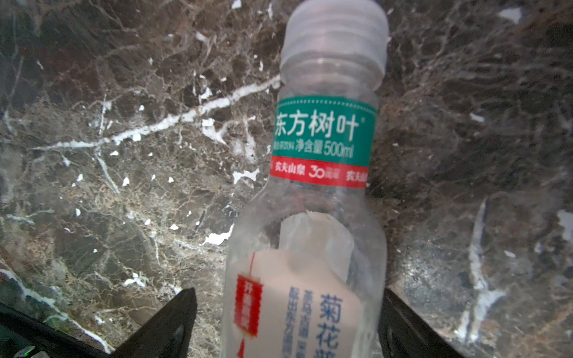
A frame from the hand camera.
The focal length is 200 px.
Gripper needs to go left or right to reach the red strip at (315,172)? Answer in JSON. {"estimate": "right"}
